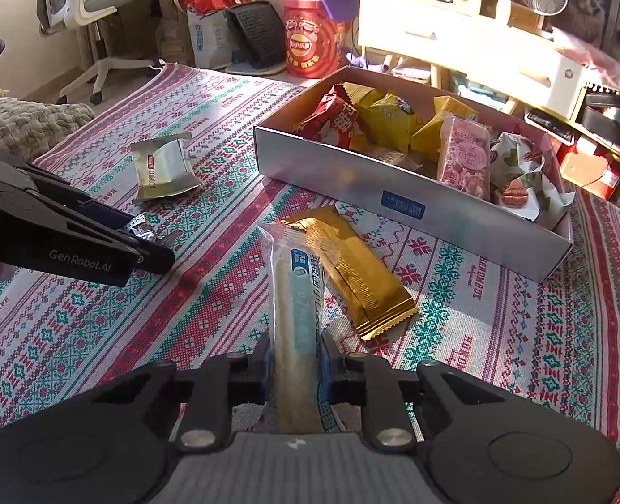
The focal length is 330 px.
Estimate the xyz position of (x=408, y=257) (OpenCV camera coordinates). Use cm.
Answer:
(6.6, 0.3, 21.7)

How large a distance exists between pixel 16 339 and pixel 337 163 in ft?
0.88

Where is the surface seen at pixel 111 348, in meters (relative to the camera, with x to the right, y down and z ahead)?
(-0.120, 0.058, 0.170)

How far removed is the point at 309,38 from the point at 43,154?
1.08m

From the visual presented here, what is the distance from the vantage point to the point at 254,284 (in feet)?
0.67

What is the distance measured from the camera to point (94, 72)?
4.143ft

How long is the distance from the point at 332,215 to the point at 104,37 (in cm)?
186.6

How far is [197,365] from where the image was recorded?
6.66 inches

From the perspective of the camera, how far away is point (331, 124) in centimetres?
23.5

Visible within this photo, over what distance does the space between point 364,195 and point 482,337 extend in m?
0.13

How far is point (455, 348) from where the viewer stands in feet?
0.57

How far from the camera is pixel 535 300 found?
19.6cm

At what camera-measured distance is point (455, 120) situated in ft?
0.78

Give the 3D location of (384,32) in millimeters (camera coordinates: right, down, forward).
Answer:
(257, -736, 923)

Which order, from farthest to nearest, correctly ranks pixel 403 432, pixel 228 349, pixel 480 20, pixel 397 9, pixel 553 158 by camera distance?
1. pixel 397 9
2. pixel 480 20
3. pixel 553 158
4. pixel 228 349
5. pixel 403 432

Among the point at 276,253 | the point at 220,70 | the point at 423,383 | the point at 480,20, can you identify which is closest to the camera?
the point at 423,383

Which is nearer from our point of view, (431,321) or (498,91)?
(431,321)

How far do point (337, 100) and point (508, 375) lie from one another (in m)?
0.22

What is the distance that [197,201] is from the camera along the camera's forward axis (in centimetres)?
25.7

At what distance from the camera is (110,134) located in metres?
0.33

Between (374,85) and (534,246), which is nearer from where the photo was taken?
(534,246)

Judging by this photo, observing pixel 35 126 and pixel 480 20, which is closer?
pixel 35 126

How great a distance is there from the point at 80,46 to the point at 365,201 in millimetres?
2139
